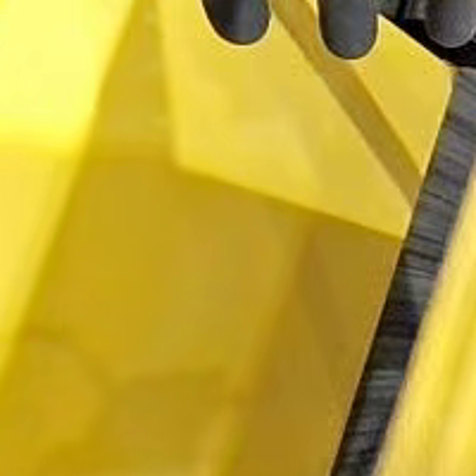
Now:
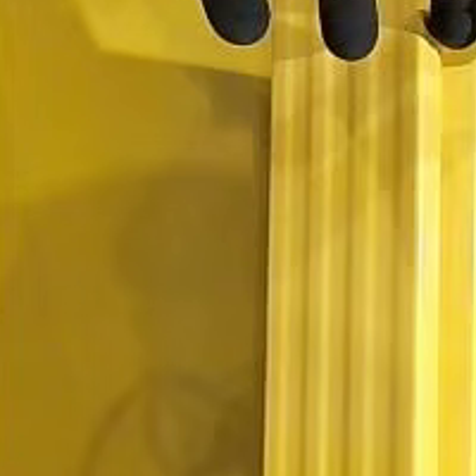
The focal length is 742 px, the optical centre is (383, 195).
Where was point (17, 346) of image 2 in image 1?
[0, 439]
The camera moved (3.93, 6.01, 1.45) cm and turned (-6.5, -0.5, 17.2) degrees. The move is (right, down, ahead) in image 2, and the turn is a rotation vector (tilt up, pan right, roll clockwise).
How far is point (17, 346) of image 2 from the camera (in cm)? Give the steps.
Match in image 1: (0, 439)
Lens distortion: small
Corrected for the turn = (0, 439) rotated by (6.5, 0.5, -17.2) degrees = (95, 445)
Shift in y = 445 - 346 = 99 px
Pixels from centre = 445 - 195 = 250 px
Depth = (focal length * move down - pixels from centre * move ahead) / shift = (742 * 6.01 - 250 * 1.45) / 99 = (4459.42 - 362.5) / 99 = 4096.92 / 99 = 41.4 cm
